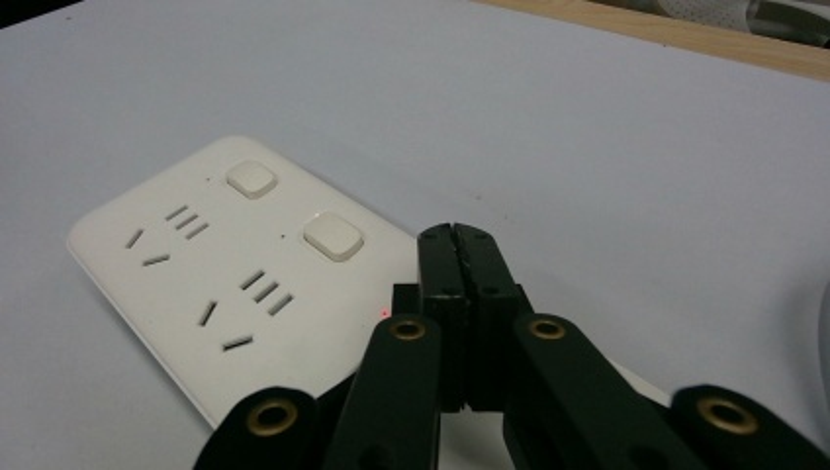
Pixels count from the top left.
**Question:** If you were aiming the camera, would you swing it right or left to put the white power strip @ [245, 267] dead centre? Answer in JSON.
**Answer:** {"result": "left"}

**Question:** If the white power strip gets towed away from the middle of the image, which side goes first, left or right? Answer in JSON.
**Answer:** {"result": "left"}

